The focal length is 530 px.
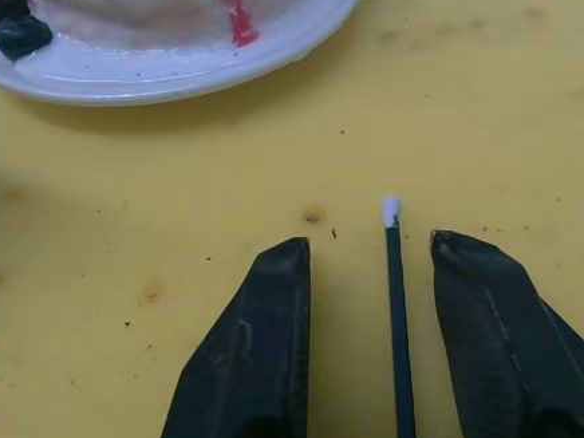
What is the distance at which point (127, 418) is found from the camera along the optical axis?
9.0 centimetres

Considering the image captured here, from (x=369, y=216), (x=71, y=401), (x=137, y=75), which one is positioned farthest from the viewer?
(x=137, y=75)

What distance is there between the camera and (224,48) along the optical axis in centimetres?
13.8

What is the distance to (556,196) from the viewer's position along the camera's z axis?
114mm

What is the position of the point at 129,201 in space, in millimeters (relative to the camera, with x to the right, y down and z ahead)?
(-37, -4, 123)

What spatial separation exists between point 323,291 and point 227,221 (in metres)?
0.028

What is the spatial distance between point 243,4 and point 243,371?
10.4cm

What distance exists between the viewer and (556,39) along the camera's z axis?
0.510ft

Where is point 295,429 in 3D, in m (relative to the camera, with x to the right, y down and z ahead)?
(0.001, 0.026, 0.066)

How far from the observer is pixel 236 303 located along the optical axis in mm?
79

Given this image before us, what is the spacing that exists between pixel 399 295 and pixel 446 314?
0.012 meters

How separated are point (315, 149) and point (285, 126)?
12 millimetres

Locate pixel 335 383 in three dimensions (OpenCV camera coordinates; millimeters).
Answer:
(8, 28, 90)

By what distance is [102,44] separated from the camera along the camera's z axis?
141 mm

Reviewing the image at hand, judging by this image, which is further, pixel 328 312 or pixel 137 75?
pixel 137 75

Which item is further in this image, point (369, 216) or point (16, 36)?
point (16, 36)

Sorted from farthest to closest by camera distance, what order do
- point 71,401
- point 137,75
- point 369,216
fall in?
point 137,75 → point 369,216 → point 71,401

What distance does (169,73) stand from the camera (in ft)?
0.441

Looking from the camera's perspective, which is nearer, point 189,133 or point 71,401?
point 71,401

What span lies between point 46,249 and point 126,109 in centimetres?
4.8

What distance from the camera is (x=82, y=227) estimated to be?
4.70 inches

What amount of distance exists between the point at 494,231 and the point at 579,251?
17mm

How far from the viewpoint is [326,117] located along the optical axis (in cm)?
13.8
